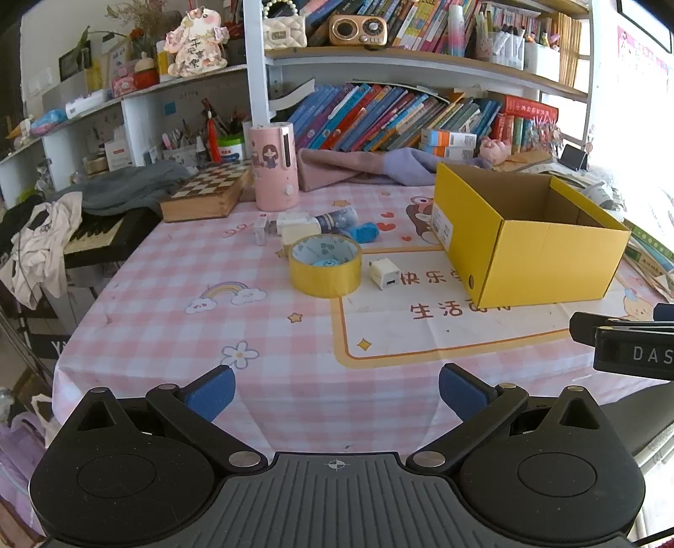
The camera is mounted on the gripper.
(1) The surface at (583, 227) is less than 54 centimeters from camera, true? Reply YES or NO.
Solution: YES
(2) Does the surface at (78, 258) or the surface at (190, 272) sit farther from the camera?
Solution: the surface at (78, 258)
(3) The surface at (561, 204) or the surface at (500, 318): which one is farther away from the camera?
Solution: the surface at (561, 204)
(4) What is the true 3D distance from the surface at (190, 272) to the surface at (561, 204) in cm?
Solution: about 61.5 centimeters
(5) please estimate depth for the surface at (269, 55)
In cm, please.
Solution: about 56.2 centimeters
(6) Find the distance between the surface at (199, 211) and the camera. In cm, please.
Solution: about 55.6 centimeters
